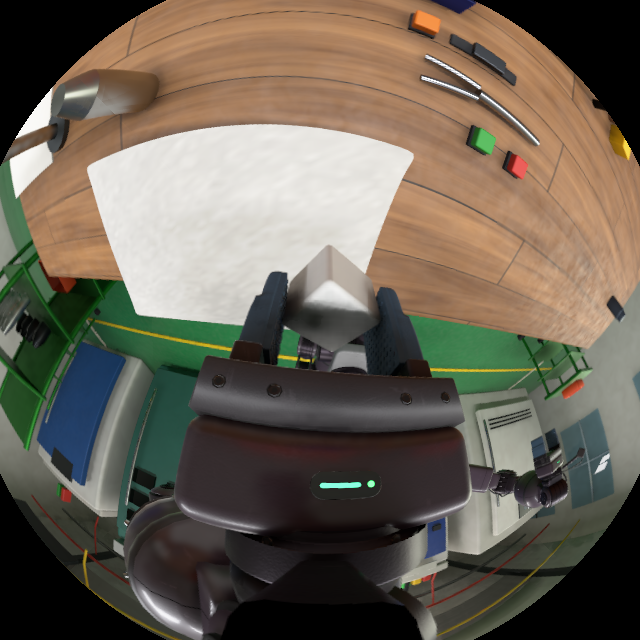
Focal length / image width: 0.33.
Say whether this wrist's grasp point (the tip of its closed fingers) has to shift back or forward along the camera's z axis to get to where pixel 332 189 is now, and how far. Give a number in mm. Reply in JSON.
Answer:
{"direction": "forward", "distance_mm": 113}

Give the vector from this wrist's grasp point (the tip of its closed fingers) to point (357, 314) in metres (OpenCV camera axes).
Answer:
(0.013, 0.008, -0.024)

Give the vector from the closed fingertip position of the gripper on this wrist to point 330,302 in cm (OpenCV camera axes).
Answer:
(-0.1, 0.2, -3.0)

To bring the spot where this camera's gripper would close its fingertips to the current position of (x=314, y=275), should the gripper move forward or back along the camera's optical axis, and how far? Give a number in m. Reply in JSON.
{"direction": "back", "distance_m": 0.022}

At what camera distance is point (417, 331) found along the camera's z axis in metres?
1.652

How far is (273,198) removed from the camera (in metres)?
0.247

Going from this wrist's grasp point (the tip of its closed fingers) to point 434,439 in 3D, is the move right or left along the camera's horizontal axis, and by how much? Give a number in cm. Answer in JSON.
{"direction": "right", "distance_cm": 3.1}

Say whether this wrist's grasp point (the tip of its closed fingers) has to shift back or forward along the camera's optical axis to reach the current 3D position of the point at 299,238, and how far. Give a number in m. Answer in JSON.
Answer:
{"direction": "forward", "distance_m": 0.162}

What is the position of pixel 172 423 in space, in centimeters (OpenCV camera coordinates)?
(-154.4, 108.3, 168.3)

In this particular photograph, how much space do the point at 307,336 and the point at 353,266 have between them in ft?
0.163

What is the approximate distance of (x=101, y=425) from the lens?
56.48 inches

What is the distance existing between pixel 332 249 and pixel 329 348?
58mm

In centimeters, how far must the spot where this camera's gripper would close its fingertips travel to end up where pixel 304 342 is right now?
82.2

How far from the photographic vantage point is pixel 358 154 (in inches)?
8.34

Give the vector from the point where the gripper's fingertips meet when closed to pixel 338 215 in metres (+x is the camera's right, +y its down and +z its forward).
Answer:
(0.020, -0.134, 0.140)

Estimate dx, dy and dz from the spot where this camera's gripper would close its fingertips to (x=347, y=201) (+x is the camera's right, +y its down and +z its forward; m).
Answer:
(0.031, -0.150, 0.126)

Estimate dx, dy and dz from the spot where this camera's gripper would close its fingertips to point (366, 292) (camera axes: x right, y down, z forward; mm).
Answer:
(20, -5, -15)

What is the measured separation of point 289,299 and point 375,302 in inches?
1.93

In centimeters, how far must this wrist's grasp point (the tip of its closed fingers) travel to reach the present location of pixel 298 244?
20.1

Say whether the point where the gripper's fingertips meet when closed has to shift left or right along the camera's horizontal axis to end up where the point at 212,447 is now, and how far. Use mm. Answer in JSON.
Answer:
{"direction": "left", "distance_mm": 34}
